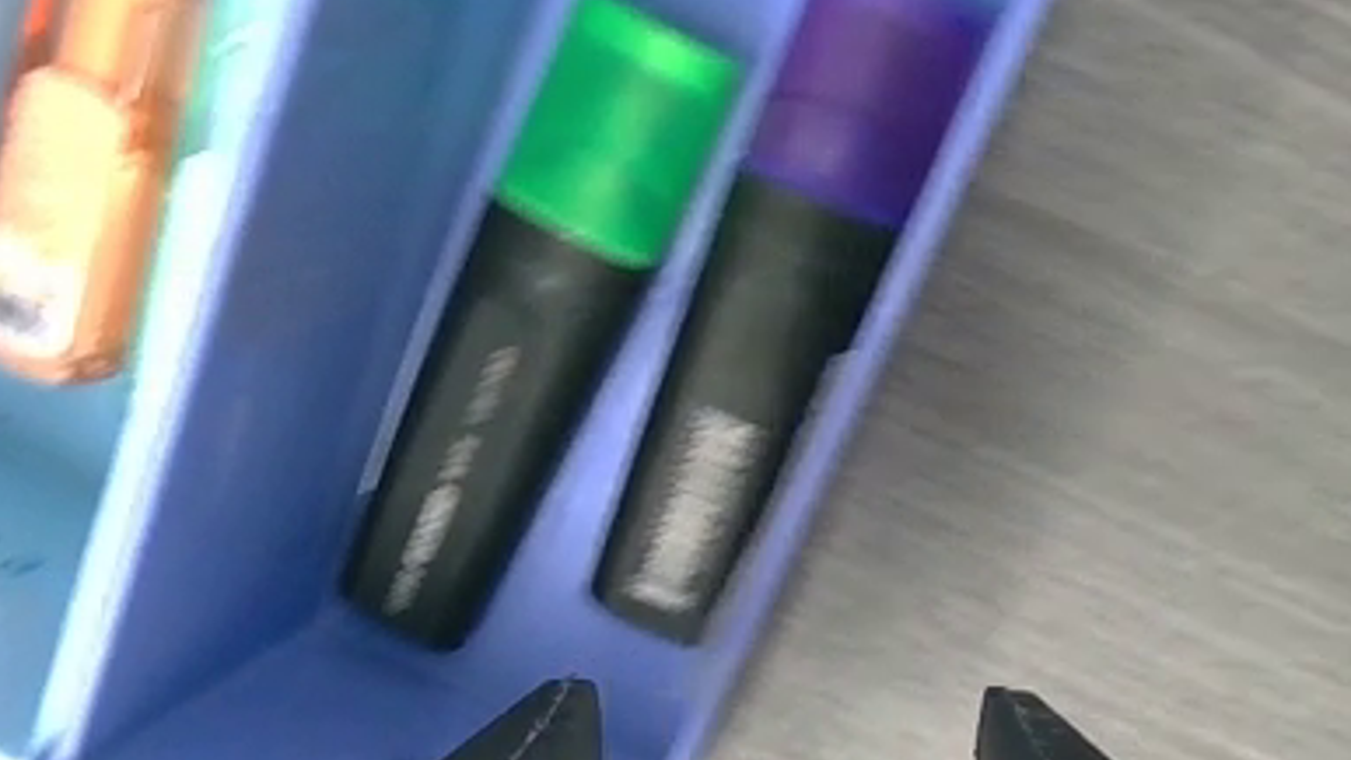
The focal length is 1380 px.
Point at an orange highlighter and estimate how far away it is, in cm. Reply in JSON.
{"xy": [96, 106], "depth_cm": 21.0}
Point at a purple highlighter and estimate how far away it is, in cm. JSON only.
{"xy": [785, 285], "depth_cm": 19.7}
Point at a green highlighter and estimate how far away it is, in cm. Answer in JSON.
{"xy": [540, 320], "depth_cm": 20.4}
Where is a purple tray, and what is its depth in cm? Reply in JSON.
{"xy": [243, 723], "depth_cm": 19.8}
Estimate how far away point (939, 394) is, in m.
0.218
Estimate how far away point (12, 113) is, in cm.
21.5
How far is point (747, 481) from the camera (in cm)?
20.8
